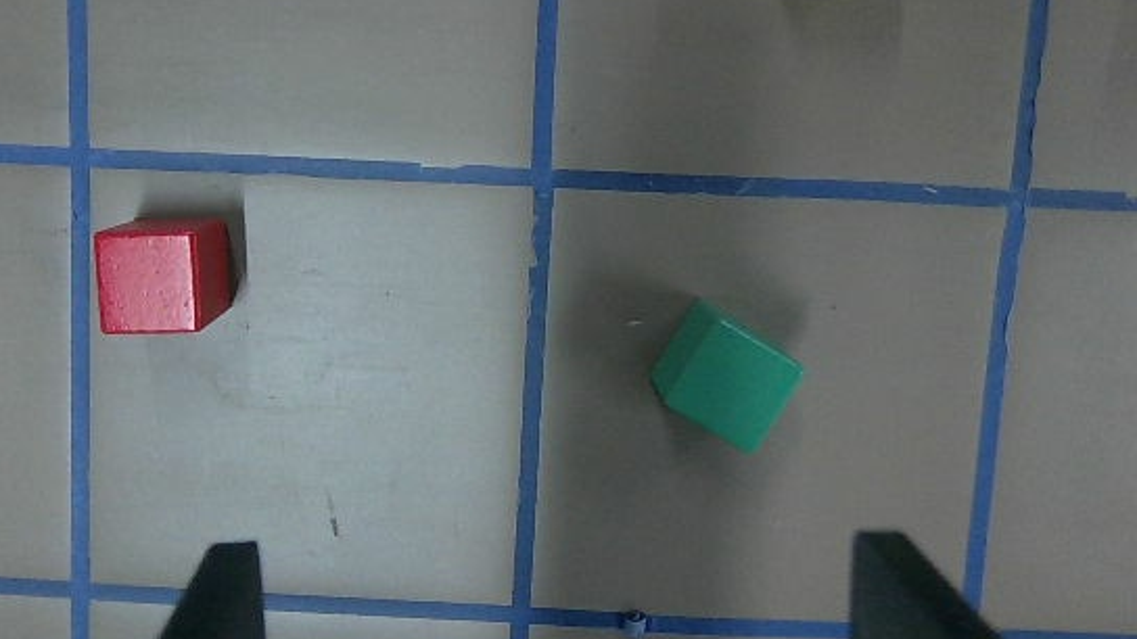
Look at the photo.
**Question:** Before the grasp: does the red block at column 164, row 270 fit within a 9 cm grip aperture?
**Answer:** yep

